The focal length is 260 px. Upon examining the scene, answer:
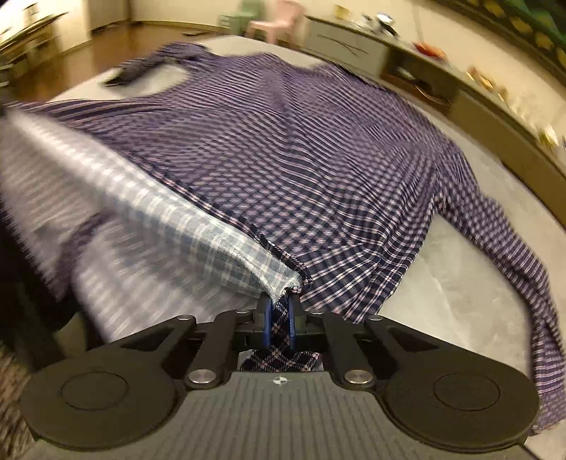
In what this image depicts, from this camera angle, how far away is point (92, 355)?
5.8 centimetres

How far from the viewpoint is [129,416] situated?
41 mm

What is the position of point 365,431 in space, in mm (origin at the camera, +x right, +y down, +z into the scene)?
(17, 40, 43)

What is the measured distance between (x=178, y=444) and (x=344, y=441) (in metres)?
0.03

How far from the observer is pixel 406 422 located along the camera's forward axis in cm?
4.3

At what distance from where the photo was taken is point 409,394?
5.1 centimetres

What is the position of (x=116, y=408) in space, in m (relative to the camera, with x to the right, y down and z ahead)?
(-0.039, 0.038, 0.042)

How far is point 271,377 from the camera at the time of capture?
63 mm

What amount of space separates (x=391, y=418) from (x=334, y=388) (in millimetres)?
17

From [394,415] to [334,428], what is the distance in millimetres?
14

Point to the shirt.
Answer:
[396,251]

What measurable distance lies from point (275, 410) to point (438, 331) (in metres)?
0.25

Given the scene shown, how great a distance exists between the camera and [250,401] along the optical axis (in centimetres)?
5.3

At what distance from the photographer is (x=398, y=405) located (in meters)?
0.05

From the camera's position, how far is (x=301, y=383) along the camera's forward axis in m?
0.06
